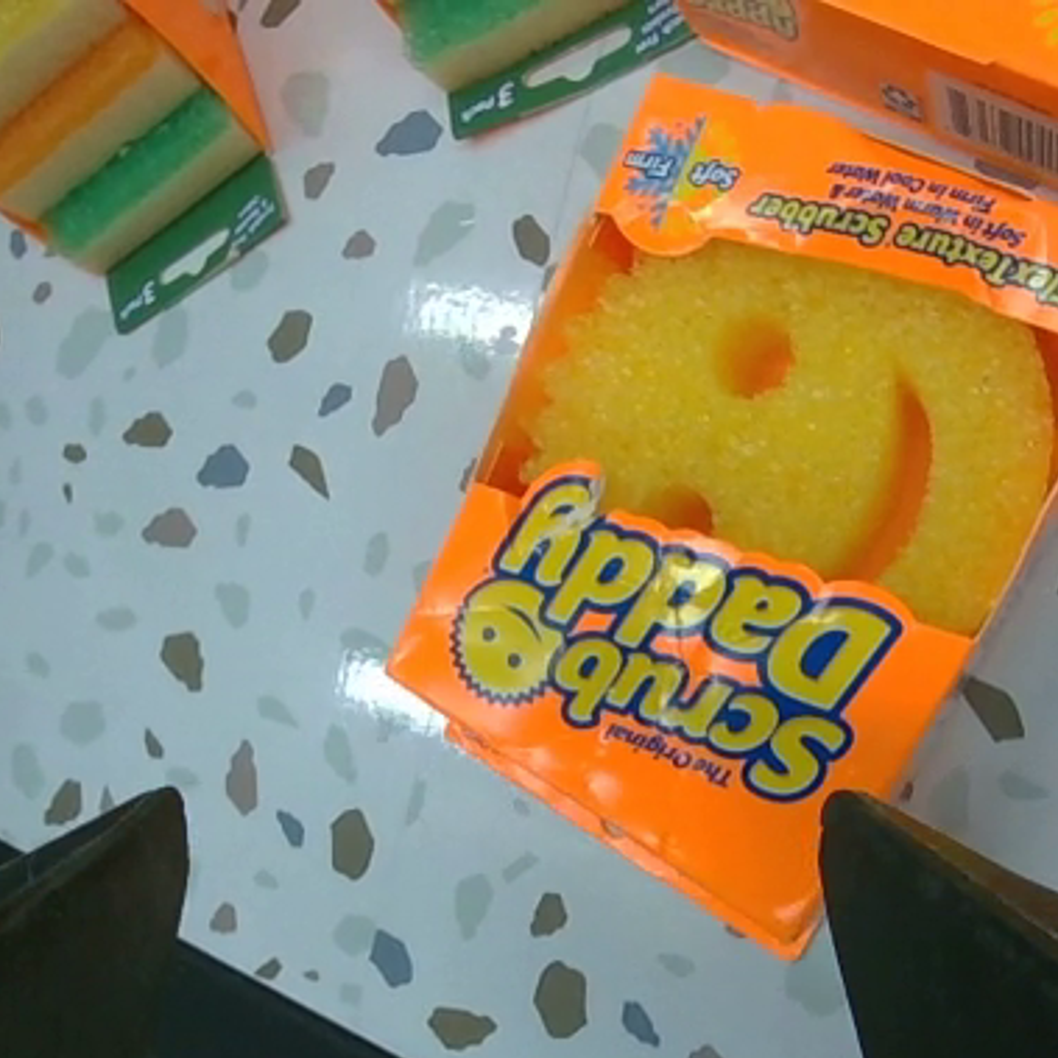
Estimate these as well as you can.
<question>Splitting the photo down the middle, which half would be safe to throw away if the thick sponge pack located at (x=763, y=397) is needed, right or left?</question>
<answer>Left</answer>
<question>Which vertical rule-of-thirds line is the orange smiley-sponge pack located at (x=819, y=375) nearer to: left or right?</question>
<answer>Right</answer>
